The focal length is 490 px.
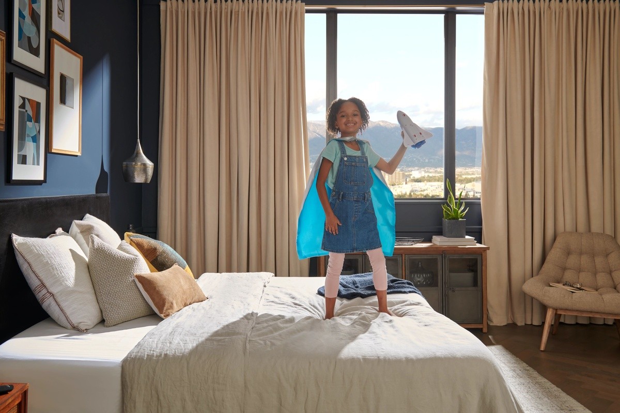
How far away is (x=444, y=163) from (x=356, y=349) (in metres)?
2.94

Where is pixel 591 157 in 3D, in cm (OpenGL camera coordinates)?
(226, 39, -397)

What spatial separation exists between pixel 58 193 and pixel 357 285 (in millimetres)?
1688

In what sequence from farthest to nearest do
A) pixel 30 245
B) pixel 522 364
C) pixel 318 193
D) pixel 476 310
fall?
pixel 476 310 > pixel 522 364 > pixel 318 193 > pixel 30 245

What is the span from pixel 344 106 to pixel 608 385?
6.94 feet

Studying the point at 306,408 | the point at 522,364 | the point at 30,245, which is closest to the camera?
the point at 306,408

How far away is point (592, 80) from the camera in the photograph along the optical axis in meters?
3.98

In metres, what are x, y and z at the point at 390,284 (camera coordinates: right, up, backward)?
(0.44, -0.42, -2.71)

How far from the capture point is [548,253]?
3.97 meters

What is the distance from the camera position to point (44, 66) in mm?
2471

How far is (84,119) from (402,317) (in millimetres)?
2185

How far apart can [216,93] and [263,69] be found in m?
0.43

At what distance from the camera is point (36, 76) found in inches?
95.3

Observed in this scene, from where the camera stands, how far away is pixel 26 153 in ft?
7.55

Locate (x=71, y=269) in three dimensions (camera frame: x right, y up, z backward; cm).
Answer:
(-101, -27, -209)

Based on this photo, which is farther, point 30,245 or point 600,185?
point 600,185

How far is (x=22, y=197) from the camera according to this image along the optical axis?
2.31 metres

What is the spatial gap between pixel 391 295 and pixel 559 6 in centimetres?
299

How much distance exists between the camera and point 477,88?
4.31 meters

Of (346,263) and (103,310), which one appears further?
(346,263)

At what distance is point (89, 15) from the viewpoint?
302cm

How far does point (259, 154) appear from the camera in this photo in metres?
4.03

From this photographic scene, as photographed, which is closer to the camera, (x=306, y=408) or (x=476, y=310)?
(x=306, y=408)
